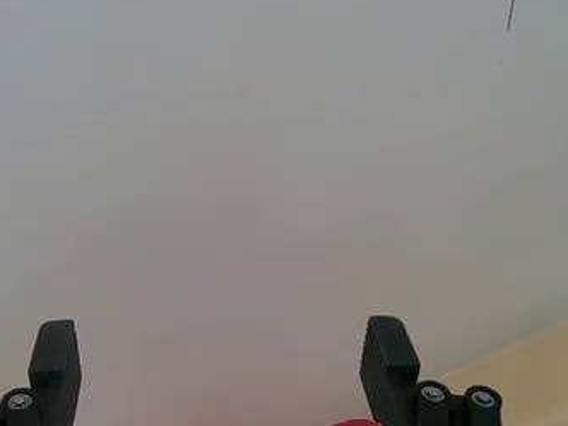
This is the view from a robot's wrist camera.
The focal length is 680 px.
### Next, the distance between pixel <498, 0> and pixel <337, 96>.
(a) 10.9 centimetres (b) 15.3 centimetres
(b)

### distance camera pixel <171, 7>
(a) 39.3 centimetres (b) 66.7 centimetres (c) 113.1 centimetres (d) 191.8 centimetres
(a)

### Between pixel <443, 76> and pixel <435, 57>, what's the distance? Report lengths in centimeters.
1.7 centimetres

